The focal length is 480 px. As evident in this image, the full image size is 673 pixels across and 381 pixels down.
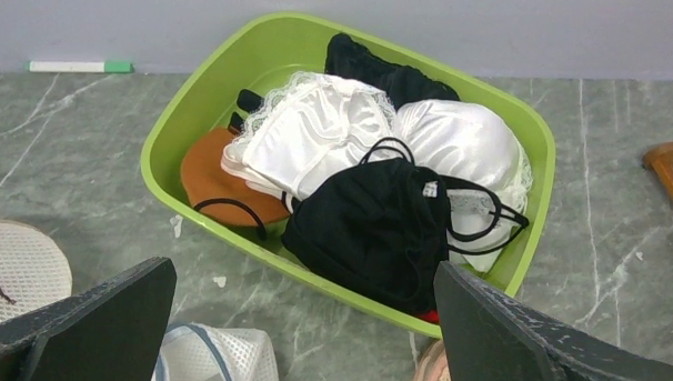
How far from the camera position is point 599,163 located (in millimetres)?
573

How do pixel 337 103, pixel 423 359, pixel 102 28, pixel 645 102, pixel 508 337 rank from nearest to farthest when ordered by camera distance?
pixel 508 337 → pixel 423 359 → pixel 337 103 → pixel 102 28 → pixel 645 102

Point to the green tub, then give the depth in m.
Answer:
(187, 122), 0.478 m

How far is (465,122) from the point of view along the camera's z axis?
17.91 inches

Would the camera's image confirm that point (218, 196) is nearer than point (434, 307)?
No

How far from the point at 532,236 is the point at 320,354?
21.6 cm

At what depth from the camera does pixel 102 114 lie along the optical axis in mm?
547

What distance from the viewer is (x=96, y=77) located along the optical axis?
0.576 m

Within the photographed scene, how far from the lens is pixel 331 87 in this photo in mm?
454

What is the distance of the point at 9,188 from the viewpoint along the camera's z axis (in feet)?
1.602

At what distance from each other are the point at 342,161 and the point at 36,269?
272 mm

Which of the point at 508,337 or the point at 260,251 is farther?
the point at 260,251

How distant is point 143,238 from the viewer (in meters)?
0.472

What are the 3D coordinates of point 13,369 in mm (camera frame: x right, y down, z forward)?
(-50, 27, 70)

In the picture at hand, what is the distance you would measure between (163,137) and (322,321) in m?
0.229

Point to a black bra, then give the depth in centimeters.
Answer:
[370, 228], 41.4 centimeters

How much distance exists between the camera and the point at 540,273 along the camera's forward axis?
0.491m

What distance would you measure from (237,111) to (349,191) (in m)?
0.191

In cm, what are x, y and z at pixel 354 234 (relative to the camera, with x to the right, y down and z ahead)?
(1.5, 3.7, 39.9)
